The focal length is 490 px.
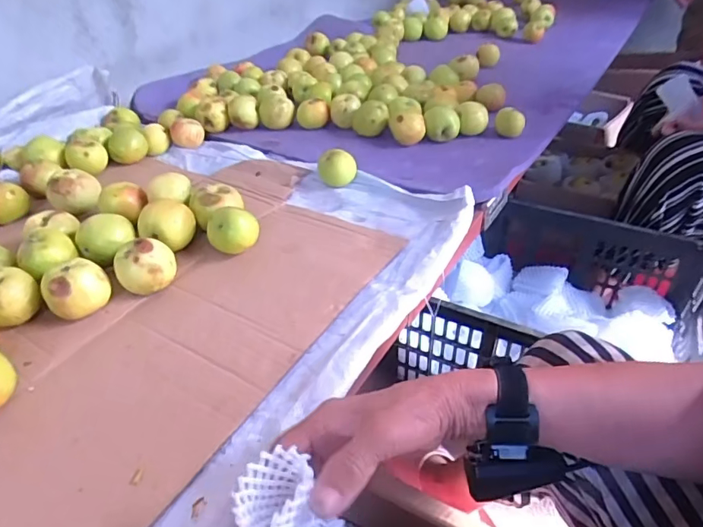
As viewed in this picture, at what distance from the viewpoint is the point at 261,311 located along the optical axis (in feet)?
1.744

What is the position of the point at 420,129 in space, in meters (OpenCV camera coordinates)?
(0.117, -0.227, 0.822)

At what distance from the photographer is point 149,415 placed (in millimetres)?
433

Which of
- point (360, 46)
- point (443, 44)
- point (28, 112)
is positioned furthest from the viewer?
point (443, 44)

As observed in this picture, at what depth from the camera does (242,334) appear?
0.508 meters

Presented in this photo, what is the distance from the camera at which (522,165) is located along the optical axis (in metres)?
0.762

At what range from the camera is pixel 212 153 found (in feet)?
2.808

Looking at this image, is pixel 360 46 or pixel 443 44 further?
pixel 443 44

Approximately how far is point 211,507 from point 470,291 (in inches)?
26.26

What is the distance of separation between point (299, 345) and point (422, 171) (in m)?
0.386

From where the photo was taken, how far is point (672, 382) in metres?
0.344

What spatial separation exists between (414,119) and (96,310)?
55.7 cm

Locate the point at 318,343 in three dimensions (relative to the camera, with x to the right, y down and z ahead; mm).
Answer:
(-34, 82, 493)

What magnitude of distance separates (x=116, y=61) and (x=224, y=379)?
2.563 ft

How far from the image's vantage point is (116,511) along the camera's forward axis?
0.367m

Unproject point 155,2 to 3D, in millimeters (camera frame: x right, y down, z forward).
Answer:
(-434, -577, 1072)

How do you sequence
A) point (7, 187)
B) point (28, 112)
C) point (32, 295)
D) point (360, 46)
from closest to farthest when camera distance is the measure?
point (32, 295) → point (7, 187) → point (28, 112) → point (360, 46)

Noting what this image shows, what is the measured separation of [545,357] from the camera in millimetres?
430

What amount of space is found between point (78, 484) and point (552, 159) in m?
1.117

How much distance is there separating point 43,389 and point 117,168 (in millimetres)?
463

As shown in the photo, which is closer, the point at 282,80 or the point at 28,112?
the point at 28,112

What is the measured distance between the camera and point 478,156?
79.3 centimetres

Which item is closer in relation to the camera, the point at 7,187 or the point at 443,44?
the point at 7,187
